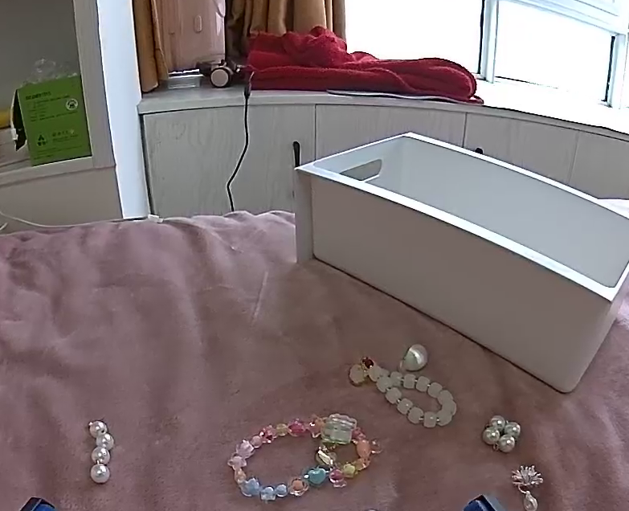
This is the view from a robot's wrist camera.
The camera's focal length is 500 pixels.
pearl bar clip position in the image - (99, 451)
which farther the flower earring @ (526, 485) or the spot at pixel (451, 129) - The spot at pixel (451, 129).
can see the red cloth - Yes.
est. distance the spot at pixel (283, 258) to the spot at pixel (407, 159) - 19.1 centimetres.
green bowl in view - No.
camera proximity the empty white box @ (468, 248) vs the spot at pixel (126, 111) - The empty white box @ (468, 248).
